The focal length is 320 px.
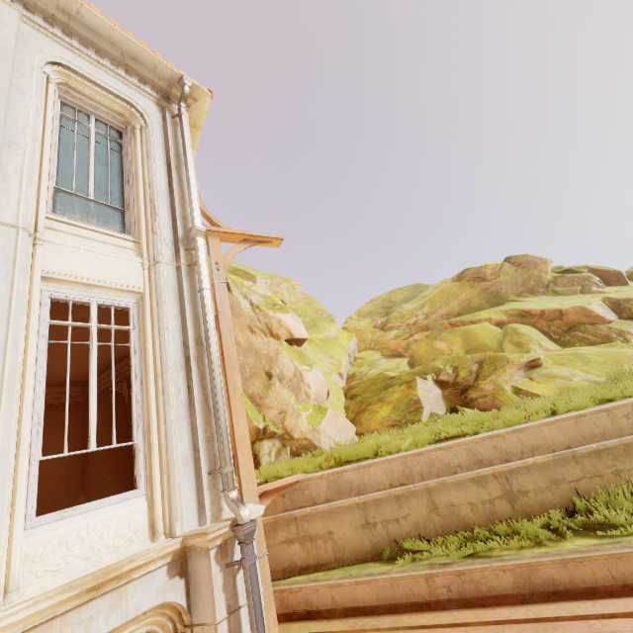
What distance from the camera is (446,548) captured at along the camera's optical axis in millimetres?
5098

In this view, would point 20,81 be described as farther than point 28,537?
Yes

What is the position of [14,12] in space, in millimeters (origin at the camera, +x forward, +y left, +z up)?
(4809, 4591, 4621)

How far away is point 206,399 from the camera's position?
15.3 ft

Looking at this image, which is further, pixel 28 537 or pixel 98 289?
pixel 98 289

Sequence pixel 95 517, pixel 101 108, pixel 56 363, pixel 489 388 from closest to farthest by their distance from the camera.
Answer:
pixel 95 517
pixel 101 108
pixel 56 363
pixel 489 388

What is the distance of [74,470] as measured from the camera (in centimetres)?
936

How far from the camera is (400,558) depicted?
17.8ft

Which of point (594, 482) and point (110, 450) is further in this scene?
point (110, 450)

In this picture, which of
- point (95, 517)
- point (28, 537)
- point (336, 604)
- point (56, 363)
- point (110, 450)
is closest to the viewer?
point (28, 537)

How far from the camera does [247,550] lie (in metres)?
3.80

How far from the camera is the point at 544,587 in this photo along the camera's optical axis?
436 cm

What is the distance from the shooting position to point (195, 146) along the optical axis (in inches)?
321

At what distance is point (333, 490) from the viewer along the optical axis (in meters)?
6.20

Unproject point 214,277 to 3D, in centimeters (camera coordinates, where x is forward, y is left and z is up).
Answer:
(610, 197, 75)

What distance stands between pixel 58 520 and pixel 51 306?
12.5 feet

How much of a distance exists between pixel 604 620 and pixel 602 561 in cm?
71

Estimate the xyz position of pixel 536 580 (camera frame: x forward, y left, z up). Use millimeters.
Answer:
(4402, -3061, -3666)

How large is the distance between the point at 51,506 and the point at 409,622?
9.63 meters

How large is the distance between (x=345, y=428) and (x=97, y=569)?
728 cm

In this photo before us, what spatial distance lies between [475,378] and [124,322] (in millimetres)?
9885

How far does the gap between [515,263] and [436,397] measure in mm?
12135

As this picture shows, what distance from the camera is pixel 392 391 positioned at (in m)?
10.6
